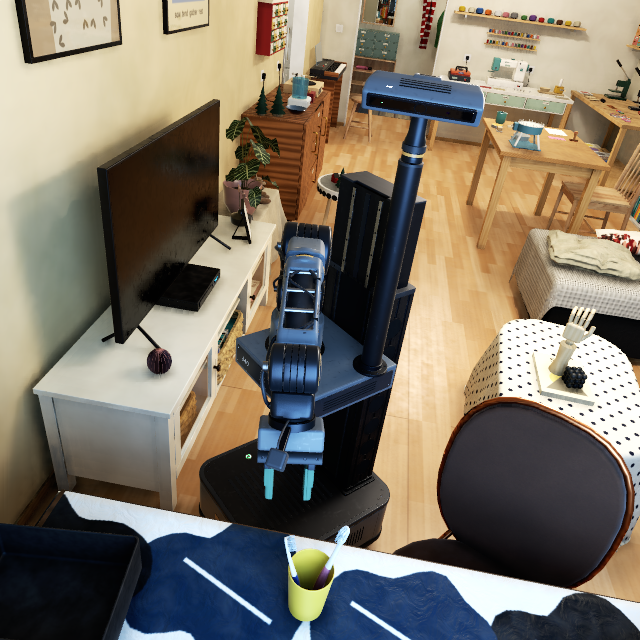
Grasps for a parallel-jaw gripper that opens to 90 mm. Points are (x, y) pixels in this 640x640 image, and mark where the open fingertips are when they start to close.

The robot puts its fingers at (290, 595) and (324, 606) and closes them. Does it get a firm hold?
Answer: No

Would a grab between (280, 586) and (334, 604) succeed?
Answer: Yes

